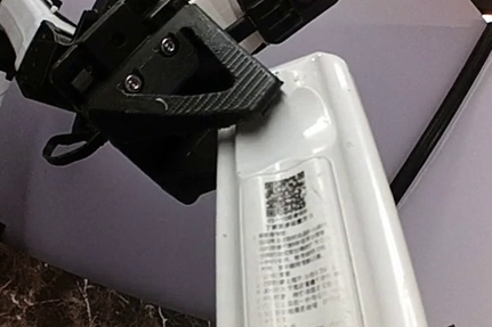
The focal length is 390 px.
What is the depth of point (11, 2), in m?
0.35
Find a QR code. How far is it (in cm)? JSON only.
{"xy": [284, 194], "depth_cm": 9.5}
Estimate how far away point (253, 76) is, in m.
0.12
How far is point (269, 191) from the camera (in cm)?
9.7
